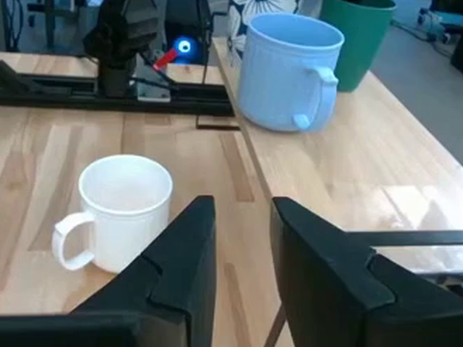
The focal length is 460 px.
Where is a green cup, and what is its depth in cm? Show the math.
Pixel: (360, 20)
Edge pixels: (354, 89), (357, 5)
Size in the image = √((357 − 354)² + (89 − 5)²) = 84 px
Physical size ≈ 9.8 cm
Distance = focal length × physical size / size in the image = 460 × 9.8 / 84 = 53.7 cm
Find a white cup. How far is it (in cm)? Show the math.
Pixel: (123, 181)
Edge pixels: (93, 260), (144, 157)
Size in the image = √((144 − 93)² + (260 − 157)²) = 115 px
Physical size ≈ 11.0 cm
Distance = focal length × physical size / size in the image = 460 × 11.0 / 115 = 44.0 cm
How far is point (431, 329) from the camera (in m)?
0.048
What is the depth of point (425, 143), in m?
0.445
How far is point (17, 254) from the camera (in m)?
0.449
